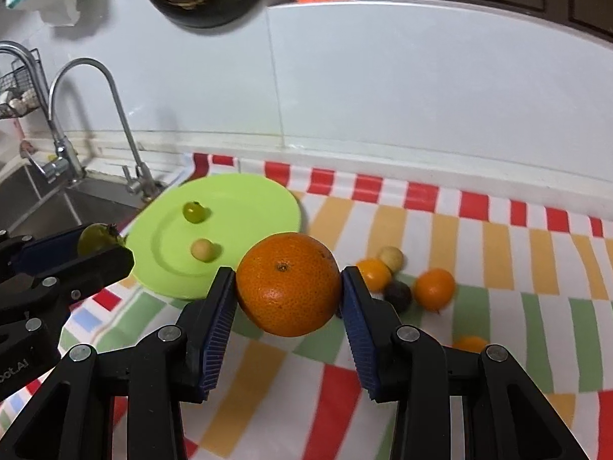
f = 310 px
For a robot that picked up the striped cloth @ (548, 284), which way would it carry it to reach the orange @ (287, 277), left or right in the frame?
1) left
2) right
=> 1
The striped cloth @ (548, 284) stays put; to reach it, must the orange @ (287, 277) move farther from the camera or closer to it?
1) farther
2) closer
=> 1
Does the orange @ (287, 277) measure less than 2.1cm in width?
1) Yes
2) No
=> 2
